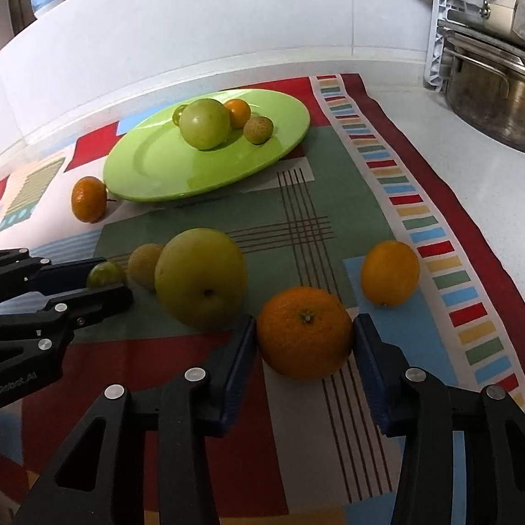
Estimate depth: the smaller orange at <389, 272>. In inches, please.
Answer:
Roughly 5.3 inches
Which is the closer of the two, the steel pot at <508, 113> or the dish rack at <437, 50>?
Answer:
The steel pot
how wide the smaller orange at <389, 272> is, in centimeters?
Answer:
Roughly 3.1 centimeters
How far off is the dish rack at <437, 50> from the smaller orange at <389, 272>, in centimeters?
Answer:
Roughly 39.2 centimeters
